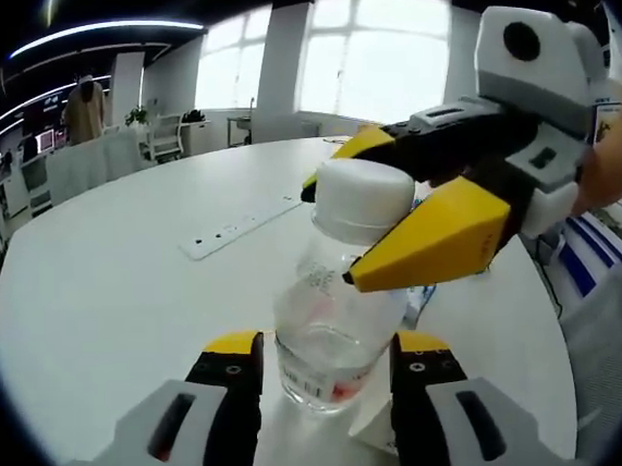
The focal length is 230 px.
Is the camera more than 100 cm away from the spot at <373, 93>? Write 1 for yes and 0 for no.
1
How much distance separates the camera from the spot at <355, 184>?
That's 6.2 cm.
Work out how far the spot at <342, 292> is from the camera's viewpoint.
7.5 cm or so.
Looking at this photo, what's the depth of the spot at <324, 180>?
About 7.0 cm from the camera.
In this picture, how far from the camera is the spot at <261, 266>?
29.5 cm.
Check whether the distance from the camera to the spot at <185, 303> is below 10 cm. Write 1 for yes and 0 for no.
0
